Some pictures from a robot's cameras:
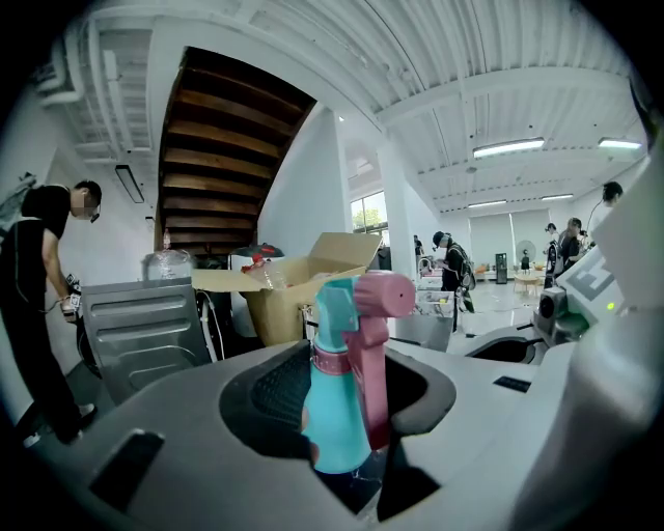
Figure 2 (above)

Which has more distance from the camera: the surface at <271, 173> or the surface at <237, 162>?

It's the surface at <271, 173>.

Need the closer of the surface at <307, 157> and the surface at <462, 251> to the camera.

It's the surface at <307, 157>.

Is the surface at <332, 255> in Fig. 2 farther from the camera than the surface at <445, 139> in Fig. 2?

nope

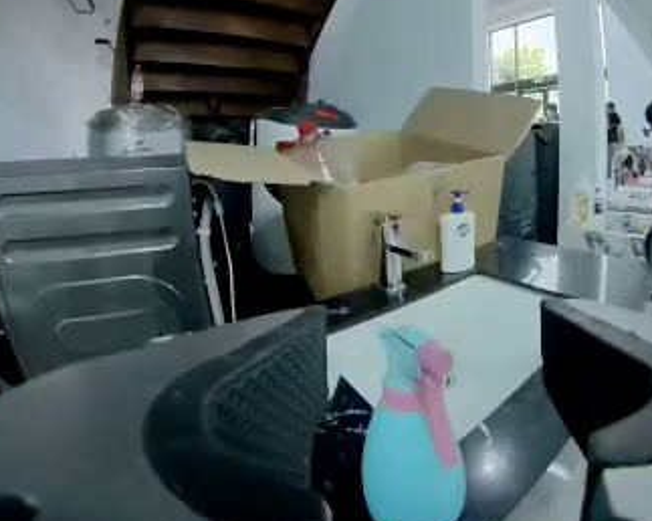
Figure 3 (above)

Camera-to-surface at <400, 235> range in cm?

Maybe 68 centimetres.

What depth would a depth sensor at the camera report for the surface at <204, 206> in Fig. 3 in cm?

77 centimetres from the camera.

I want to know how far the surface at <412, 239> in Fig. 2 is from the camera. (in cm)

Roughly 170 centimetres from the viewpoint.

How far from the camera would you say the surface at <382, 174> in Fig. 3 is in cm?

It's 116 centimetres away.

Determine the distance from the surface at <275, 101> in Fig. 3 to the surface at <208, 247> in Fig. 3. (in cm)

Roughly 191 centimetres in a straight line.

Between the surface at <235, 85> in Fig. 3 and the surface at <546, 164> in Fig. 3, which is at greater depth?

The surface at <235, 85> in Fig. 3, I'd say.

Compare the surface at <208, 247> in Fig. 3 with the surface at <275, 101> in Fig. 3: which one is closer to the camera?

The surface at <208, 247> in Fig. 3 is nearer the lens.

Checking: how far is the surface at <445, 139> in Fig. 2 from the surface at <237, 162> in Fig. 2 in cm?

Around 288 centimetres, point to point.

